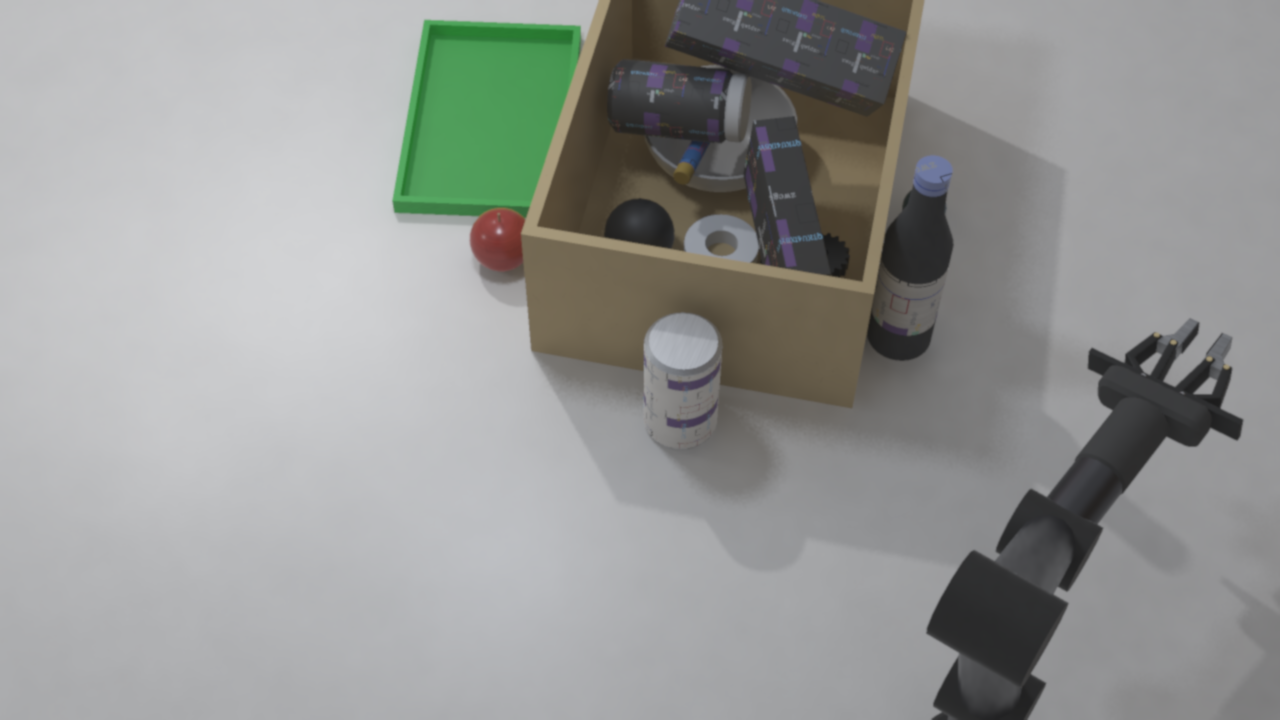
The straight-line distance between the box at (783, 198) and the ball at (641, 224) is fifteen centimetres.
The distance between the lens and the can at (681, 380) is one hundred forty-four centimetres.
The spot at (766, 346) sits one hundred fifty-one centimetres from the camera.
